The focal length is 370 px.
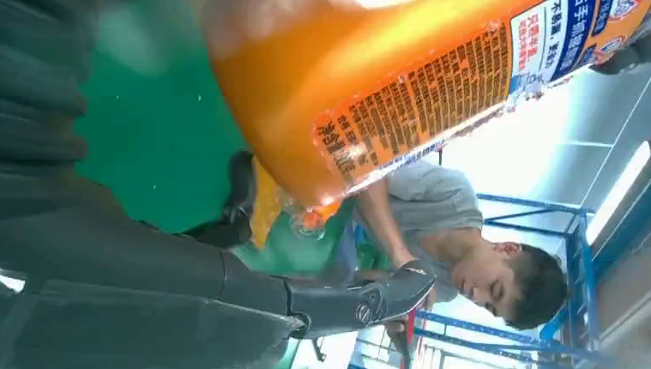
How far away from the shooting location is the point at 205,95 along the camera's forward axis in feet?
1.342

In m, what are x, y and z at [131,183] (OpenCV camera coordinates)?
(-0.172, -0.001, 0.336)

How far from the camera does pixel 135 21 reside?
31.2cm

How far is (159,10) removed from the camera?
0.332m

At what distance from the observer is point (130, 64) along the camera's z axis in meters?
0.315

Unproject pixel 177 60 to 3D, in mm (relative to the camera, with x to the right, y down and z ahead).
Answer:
(-143, -120, 363)

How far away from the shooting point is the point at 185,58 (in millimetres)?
371

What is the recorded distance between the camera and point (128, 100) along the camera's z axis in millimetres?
319

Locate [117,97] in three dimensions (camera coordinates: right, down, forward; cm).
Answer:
(-17.0, -7.2, 31.0)

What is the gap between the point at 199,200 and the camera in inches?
16.84

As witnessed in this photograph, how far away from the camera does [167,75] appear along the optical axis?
1.161 feet

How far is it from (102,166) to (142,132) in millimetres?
49

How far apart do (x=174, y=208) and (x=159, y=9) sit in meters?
0.191

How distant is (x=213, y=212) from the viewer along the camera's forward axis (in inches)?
18.04
